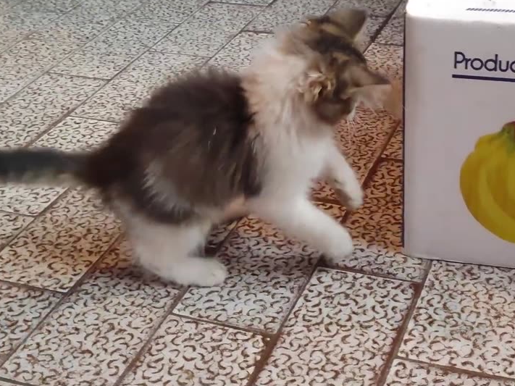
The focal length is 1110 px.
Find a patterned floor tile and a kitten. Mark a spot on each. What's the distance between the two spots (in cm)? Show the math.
Patterned floor tile: pixel (93, 330), depth ≈ 106.0 cm
Kitten: pixel (220, 150), depth ≈ 101.8 cm
Gap across the image ≈ 21.3 cm
Depth gap = 106.0 - 101.8 = 4.2 cm
Total distance = √(gap across the image² + depth gap²) = √(21.3² + 4.2²) = 21.7 cm
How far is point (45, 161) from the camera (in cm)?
105.6
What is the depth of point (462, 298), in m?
1.09
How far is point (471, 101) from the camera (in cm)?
101.9
